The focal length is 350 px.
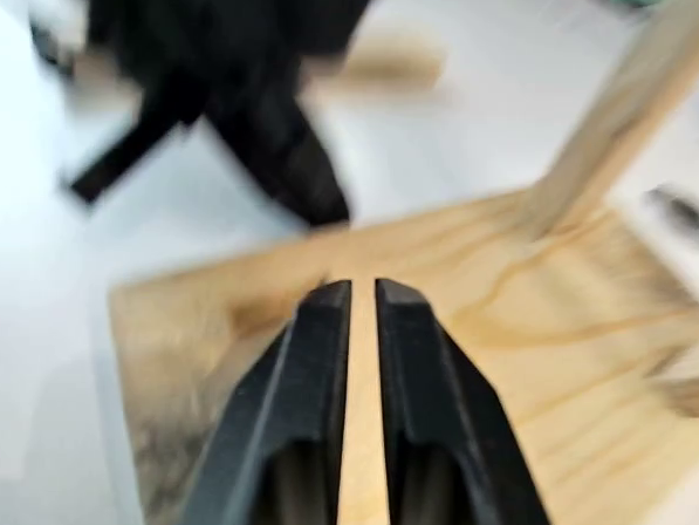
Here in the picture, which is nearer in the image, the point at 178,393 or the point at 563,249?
the point at 178,393

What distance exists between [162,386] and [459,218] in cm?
15.4

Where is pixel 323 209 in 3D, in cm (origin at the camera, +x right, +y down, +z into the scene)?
(-1.1, -2.3, 15.3)

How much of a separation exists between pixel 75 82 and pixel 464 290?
23.1cm

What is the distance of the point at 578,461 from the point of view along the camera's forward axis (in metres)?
0.131

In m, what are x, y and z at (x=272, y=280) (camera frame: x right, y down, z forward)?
(-0.031, 0.007, 0.142)

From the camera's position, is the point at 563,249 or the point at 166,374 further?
the point at 563,249

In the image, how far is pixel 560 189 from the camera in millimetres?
177

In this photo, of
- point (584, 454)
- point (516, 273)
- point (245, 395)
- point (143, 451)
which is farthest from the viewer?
point (516, 273)

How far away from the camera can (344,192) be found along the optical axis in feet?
0.516

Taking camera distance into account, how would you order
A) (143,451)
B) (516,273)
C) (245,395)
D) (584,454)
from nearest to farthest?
(245,395) < (143,451) < (584,454) < (516,273)

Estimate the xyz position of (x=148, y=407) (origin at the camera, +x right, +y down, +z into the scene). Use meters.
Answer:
(-0.063, 0.045, 0.110)

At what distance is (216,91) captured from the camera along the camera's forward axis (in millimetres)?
125

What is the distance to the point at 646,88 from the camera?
5.38 inches

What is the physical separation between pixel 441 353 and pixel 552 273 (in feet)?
0.476

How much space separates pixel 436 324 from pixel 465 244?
117mm

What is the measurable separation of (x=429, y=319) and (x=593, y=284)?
0.157m

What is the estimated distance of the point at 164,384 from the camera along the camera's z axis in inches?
4.48

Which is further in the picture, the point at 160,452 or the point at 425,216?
the point at 425,216

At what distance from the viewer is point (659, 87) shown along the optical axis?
5.22 inches

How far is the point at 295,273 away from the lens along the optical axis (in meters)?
0.147

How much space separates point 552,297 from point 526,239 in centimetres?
3.4

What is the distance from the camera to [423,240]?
17.4 cm
